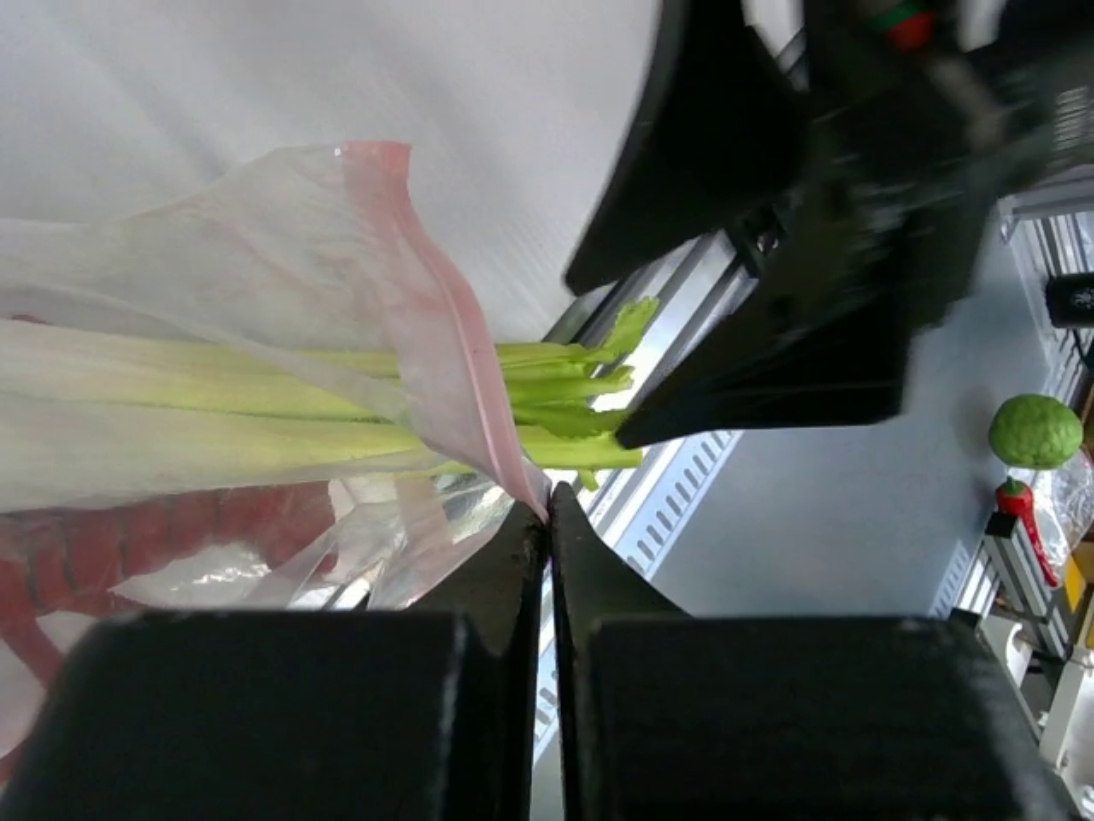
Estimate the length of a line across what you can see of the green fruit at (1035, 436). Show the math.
Physical span ≈ 7.0 cm
Endpoints: (1035, 395), (1035, 467)
Span in pixels = 467 - 395 = 72 px
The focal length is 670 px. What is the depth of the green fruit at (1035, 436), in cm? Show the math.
Distance = focal length × physical span / span in pixels = 670 × 7.0 / 72 = 65.1 cm
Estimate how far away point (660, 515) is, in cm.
40.8
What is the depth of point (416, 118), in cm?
30.2
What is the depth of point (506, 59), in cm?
32.8
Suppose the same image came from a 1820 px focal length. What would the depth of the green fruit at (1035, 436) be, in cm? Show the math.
Distance = focal length × physical span / span in pixels = 1820 × 7.0 / 72 = 176.9 cm
